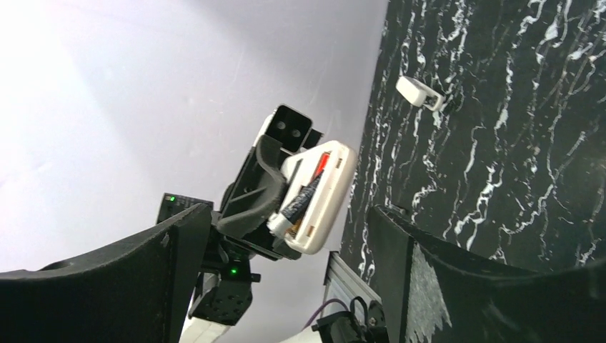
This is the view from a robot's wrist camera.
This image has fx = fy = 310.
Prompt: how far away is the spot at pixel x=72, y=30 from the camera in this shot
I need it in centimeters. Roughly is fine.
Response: around 59 centimeters

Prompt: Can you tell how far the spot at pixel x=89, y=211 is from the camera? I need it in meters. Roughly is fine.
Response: around 0.64 meters

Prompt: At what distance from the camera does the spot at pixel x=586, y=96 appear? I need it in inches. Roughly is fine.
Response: around 13 inches

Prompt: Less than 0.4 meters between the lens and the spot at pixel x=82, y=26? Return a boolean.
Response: false

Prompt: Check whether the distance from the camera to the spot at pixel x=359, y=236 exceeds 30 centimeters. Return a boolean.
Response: true

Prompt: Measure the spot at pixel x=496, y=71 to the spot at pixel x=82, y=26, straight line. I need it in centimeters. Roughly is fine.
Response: around 73 centimeters

